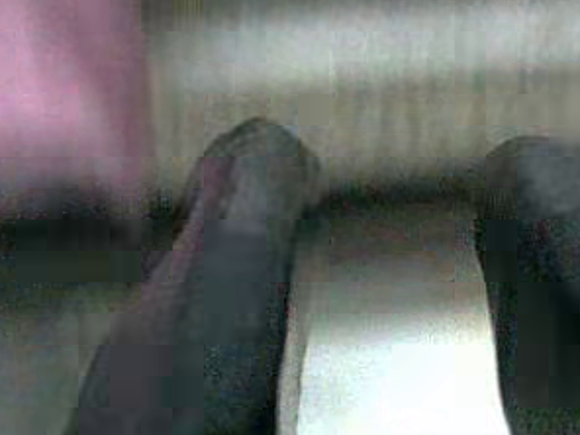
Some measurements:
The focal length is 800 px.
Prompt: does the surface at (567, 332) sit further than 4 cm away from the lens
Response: yep

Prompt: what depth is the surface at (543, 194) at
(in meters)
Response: 0.079 m

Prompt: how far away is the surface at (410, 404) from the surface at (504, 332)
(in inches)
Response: 19.2 in

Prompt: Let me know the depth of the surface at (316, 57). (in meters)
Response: 0.226 m

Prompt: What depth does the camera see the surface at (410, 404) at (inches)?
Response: 22.1 in

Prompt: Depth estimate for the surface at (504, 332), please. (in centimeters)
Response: 9.0 cm

